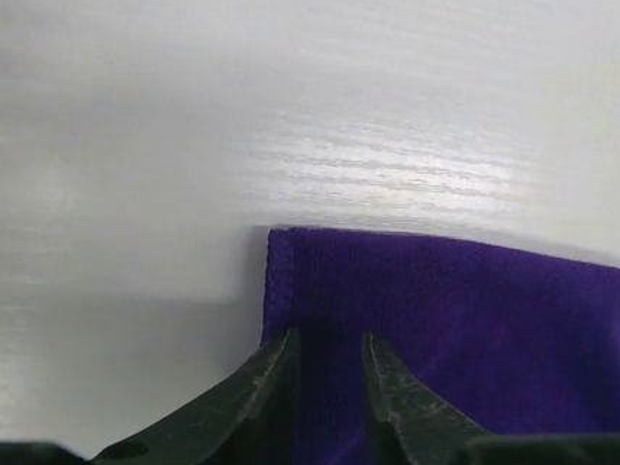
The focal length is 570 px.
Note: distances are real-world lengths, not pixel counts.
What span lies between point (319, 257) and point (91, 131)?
6.6cm

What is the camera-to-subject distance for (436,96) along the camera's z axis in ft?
0.559

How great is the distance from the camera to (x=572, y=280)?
18.5cm

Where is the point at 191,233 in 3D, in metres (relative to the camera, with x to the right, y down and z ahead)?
(-0.031, 0.001, 0.154)

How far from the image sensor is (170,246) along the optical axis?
0.153m

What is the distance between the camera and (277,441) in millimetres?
117

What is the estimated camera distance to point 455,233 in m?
0.179

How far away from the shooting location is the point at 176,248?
15.3 centimetres

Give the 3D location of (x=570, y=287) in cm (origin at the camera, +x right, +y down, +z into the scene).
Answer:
(8.8, 1.8, 18.4)

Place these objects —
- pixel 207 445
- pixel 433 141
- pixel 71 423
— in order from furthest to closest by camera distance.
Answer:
pixel 433 141 → pixel 71 423 → pixel 207 445

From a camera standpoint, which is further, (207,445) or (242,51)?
(242,51)

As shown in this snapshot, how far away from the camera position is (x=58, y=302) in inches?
5.76

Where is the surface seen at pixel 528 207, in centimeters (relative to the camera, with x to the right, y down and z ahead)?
(7.3, -0.8, 18.5)

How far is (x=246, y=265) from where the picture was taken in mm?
160

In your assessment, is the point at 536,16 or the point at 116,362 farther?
the point at 536,16

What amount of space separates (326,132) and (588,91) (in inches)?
3.70

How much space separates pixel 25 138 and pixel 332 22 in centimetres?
8.3

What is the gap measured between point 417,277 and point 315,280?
0.106 ft

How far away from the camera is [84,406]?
0.496 feet

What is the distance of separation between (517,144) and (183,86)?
4.10 inches

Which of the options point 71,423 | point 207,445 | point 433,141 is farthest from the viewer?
point 433,141
